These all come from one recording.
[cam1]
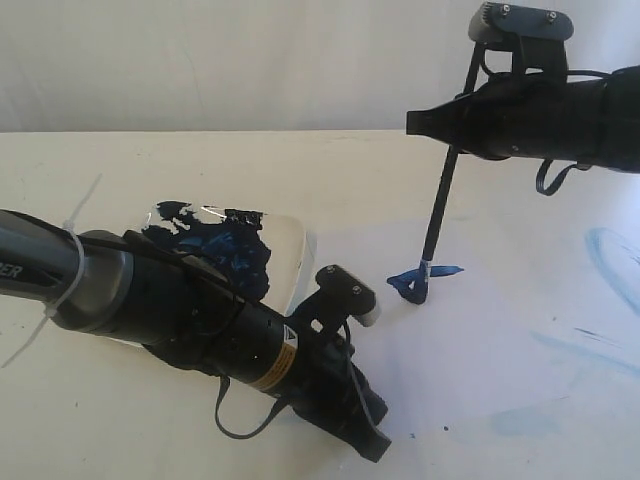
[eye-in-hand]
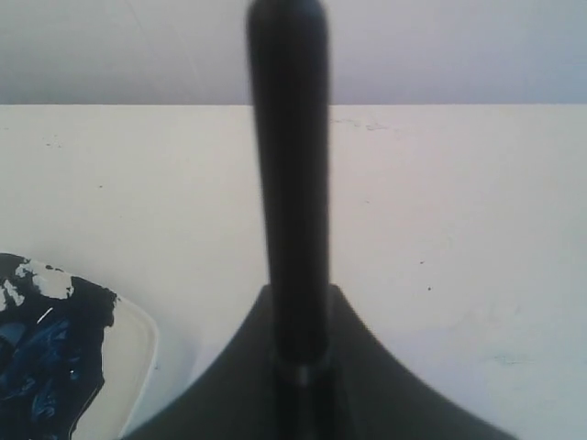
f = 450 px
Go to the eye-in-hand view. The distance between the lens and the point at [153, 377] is 0.337m.
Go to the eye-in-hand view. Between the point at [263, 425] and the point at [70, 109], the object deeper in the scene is the point at [70, 109].
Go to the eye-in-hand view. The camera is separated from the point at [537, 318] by 0.302m.
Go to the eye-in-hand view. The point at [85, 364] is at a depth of 0.350m.
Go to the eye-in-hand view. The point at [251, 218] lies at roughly 0.417m from the camera.
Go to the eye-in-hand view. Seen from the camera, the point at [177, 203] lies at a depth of 0.452m.
